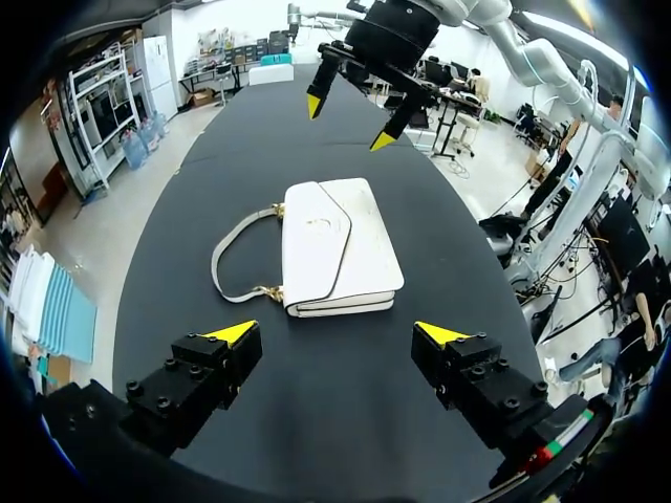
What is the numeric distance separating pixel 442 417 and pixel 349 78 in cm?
484.2

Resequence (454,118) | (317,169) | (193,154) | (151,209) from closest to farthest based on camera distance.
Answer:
1. (317,169)
2. (193,154)
3. (151,209)
4. (454,118)

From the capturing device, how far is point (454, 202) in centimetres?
43.1

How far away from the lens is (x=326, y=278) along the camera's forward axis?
0.790 ft

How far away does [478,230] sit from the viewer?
387mm

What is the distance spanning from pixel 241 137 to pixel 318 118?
0.871ft

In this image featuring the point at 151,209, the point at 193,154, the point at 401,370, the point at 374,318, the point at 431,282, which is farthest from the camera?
the point at 151,209

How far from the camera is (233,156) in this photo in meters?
0.495

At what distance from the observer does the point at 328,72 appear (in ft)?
0.663

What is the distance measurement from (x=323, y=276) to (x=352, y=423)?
17.7 cm

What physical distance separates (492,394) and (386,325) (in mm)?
231

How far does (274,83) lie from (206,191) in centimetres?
119.7

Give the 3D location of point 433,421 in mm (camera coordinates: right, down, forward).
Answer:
(120, 211, 190)

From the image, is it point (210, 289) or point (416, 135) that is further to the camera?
point (416, 135)

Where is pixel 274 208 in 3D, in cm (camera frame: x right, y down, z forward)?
(-10.5, -7.2, 37.0)

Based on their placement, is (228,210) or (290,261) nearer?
(290,261)

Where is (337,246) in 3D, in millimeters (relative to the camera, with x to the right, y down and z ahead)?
(2, -3, 263)

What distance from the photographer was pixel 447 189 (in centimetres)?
45.9

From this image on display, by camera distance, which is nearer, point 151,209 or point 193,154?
point 193,154

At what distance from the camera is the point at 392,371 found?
9.14 inches

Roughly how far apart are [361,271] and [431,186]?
33.2 cm

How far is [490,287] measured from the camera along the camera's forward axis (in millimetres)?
306

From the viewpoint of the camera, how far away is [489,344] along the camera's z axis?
0.223 ft
